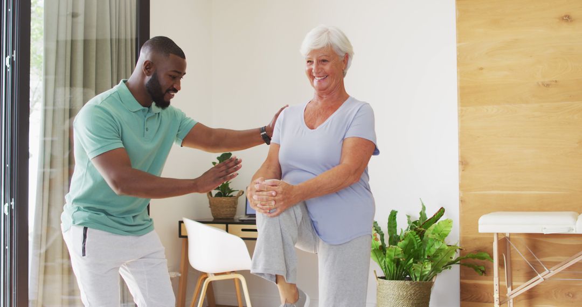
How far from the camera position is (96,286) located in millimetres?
1868

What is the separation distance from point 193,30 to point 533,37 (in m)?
2.49

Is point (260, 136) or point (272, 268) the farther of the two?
point (260, 136)

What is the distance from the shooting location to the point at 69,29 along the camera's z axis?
3.01 meters

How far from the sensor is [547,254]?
362 cm

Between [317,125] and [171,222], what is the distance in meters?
2.46

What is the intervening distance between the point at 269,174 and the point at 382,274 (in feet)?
7.65

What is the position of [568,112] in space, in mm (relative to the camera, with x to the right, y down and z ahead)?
(1822, -271, 3627)

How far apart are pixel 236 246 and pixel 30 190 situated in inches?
49.0

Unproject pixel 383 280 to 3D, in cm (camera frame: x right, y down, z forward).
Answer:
(59, 81, 350)

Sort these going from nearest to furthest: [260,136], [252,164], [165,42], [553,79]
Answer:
[165,42], [260,136], [553,79], [252,164]

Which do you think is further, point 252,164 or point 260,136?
point 252,164

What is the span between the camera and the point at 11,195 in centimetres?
267

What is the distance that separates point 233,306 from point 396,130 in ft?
6.15

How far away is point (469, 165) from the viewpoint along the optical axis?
3828mm

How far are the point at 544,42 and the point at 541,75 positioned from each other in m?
0.22

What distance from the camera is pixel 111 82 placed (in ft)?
11.1

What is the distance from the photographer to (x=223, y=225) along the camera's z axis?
12.7 feet

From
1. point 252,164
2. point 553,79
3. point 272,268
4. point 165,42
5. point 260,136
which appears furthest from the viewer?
point 252,164

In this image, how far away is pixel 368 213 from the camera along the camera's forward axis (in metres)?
1.80

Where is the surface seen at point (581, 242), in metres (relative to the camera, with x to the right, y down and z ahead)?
(1.87, 0.57, 3.54)

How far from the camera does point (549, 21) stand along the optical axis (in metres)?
3.69

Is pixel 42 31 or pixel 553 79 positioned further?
pixel 553 79
